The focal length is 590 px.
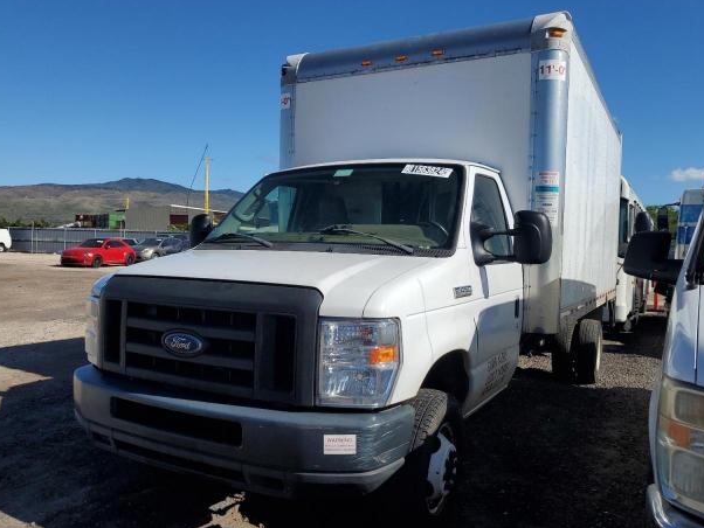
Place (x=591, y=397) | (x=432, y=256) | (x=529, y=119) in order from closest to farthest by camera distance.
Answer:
(x=432, y=256) → (x=529, y=119) → (x=591, y=397)

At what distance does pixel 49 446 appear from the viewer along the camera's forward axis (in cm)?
450

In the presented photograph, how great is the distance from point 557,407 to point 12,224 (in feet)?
232

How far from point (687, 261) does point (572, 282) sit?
2.45m

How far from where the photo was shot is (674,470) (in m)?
2.03

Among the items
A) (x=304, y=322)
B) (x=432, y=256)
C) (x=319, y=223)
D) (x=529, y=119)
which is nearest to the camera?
(x=304, y=322)

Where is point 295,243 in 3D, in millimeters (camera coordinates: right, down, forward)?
(-362, -130, 3782)

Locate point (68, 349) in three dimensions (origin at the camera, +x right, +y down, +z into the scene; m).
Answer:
(-3.90, 1.18, 8.09)

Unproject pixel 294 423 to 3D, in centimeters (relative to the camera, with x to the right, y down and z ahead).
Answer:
(-25, 70, 260)

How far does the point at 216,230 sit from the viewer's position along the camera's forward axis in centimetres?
437

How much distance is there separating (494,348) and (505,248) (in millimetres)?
801

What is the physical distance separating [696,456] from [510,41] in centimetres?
384

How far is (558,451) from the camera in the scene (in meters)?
4.77

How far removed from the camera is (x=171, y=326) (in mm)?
3016

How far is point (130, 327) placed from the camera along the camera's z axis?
3.18 m

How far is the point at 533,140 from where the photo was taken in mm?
4834

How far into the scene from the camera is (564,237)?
4.96 meters

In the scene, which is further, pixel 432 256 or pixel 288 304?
pixel 432 256

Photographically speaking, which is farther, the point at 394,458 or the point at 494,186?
the point at 494,186

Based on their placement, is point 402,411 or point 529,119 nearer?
point 402,411

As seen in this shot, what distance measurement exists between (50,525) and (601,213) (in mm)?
6358

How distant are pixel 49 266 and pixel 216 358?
1154 inches

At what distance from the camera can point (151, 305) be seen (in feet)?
10.2
